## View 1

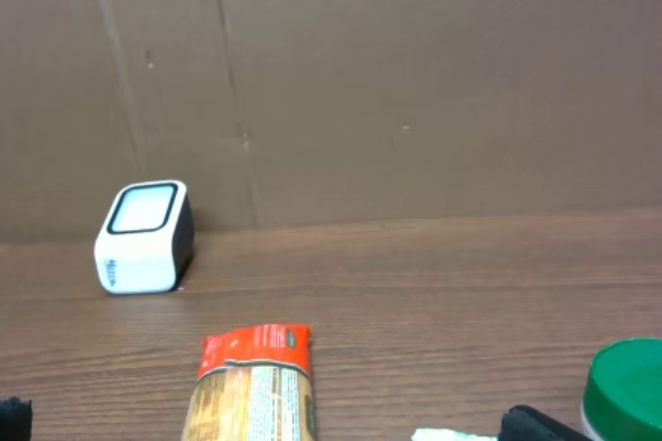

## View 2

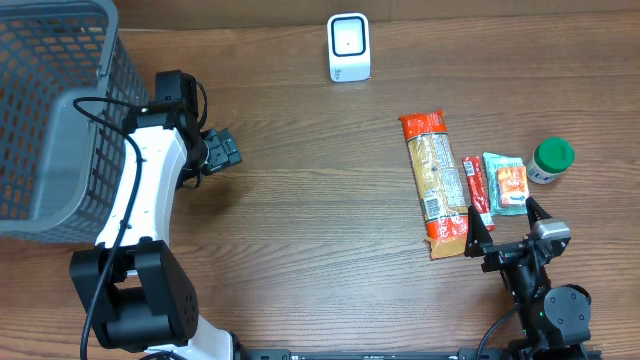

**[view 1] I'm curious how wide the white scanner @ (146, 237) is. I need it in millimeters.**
I'd say 111 mm.

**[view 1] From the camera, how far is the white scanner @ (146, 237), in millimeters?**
The depth is 519 mm.

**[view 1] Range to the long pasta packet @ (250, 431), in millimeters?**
It's 293 mm away.

